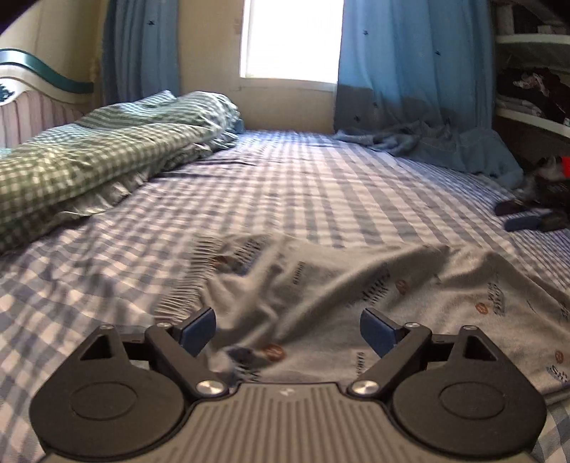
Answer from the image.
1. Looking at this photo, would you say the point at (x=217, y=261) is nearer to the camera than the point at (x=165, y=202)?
yes
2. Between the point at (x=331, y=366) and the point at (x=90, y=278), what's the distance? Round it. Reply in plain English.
The direct distance between the point at (x=331, y=366) and the point at (x=90, y=278) works out to 26 centimetres.
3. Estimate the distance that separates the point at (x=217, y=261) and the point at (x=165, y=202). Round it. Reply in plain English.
The point at (x=217, y=261) and the point at (x=165, y=202) sit about 27 centimetres from each other.
